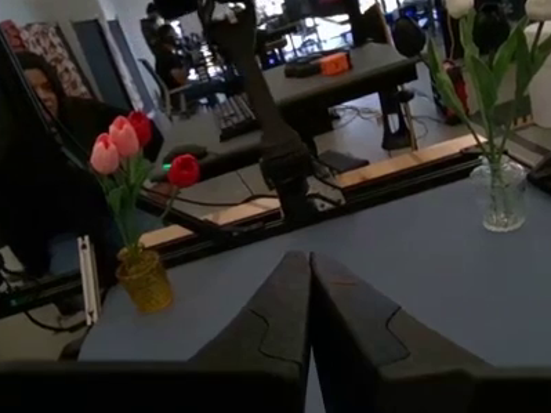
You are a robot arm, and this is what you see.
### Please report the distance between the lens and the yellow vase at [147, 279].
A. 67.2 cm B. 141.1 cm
A. 67.2 cm

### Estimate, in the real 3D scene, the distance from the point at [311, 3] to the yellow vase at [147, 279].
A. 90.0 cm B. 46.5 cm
A. 90.0 cm

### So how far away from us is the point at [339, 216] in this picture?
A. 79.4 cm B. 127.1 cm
A. 79.4 cm

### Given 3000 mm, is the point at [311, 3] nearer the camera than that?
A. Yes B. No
A. Yes

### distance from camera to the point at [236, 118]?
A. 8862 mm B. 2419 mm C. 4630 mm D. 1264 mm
D. 1264 mm

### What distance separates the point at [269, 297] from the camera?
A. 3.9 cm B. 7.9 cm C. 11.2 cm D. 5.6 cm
B. 7.9 cm

